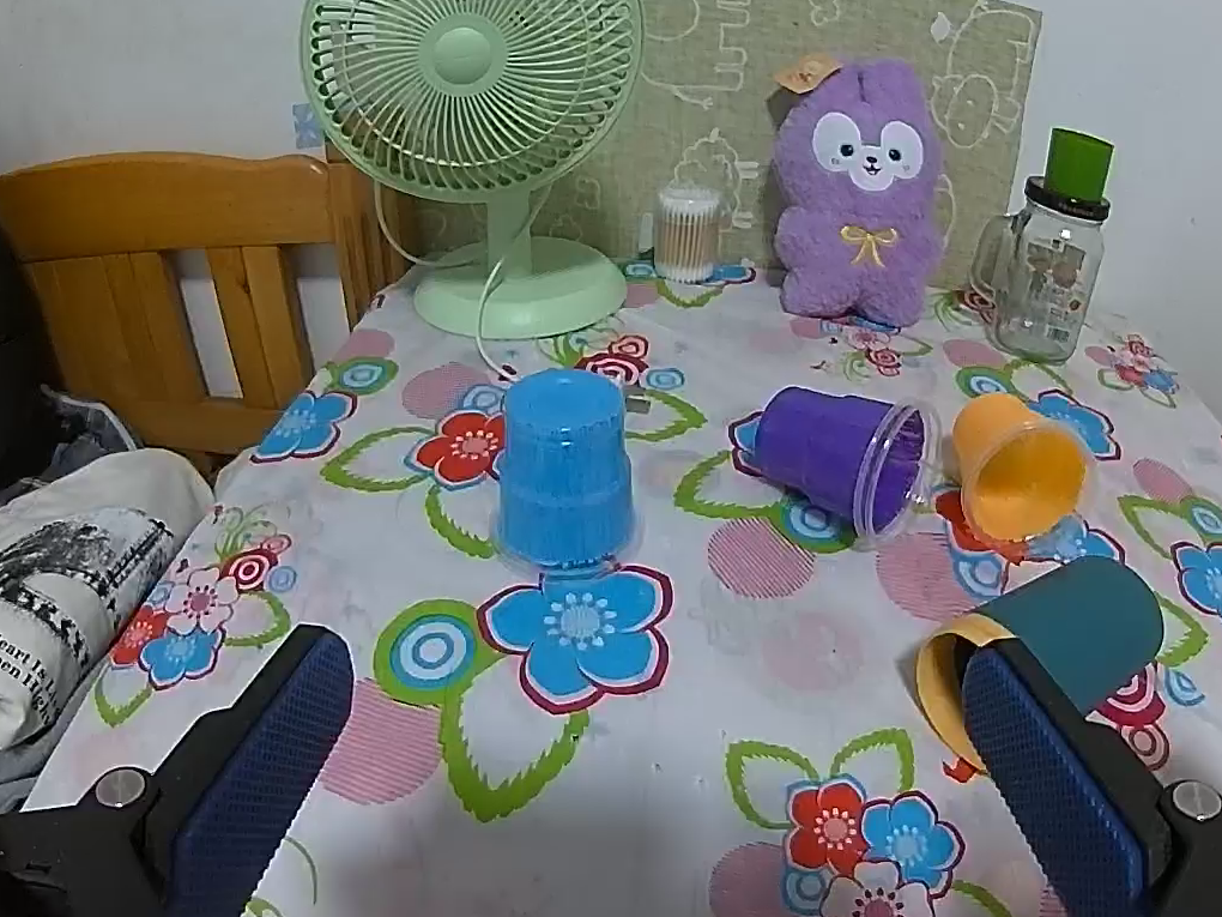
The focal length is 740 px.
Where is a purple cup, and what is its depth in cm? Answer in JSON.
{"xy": [848, 452], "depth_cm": 34.3}
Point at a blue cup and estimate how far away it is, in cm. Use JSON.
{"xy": [562, 463], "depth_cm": 31.4}
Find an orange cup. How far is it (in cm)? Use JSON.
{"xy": [1021, 463], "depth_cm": 37.9}
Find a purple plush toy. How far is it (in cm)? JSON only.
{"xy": [855, 155], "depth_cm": 54.1}
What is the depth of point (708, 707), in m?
0.28
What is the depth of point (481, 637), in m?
0.31
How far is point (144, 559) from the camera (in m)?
0.47
